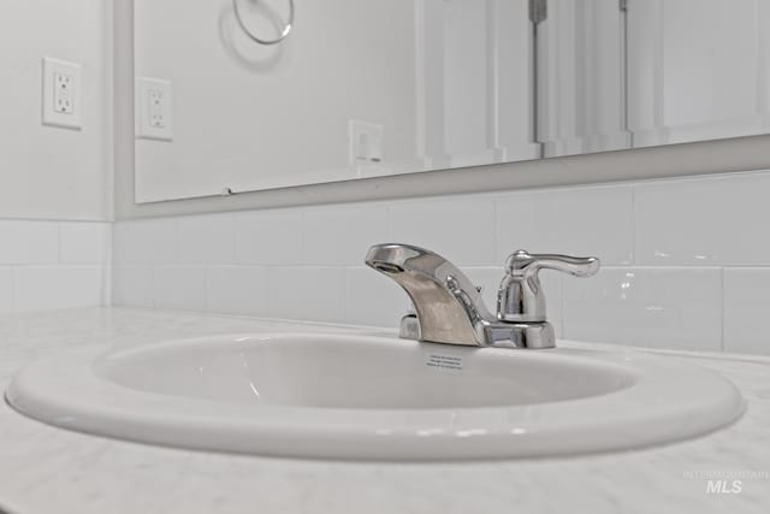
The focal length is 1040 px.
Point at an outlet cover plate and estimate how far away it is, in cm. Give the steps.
Location: (61, 94)
Opposite edges: (59, 59), (65, 128)
Apparent size = √((65 − 59)² + (128 − 59)²) = 69 px
Actual size ≈ 9.6 cm
Distance = focal length × actual size ÷ apparent size = 1040 × 9.6 ÷ 69 = 144.7 cm
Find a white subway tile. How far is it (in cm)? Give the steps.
Location: (646, 308)
Opposite edges: (563, 306), (721, 309)
Apparent size = √((721 − 563)² + (309 − 306)²) = 158 px
Actual size ≈ 14.0 cm
Distance = focal length × actual size ÷ apparent size = 1040 × 14.0 ÷ 158 = 92.2 cm
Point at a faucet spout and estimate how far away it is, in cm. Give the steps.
Location: (434, 294)
Opposite edges: (377, 244), (486, 343)
Apparent size = √((486 − 377)² + (343 − 244)²) = 147 px
Actual size ≈ 12.6 cm
Distance = focal length × actual size ÷ apparent size = 1040 × 12.6 ÷ 147 = 89.1 cm
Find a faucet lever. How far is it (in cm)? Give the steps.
Location: (529, 287)
Opposite edges: (497, 307), (596, 258)
Apparent size = √((596 − 497)² + (307 − 258)²) = 110 px
Actual size ≈ 9.3 cm
Distance = focal length × actual size ÷ apparent size = 1040 × 9.3 ÷ 110 = 87.9 cm
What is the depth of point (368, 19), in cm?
116.5
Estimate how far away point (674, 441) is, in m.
0.628
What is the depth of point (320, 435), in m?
0.609
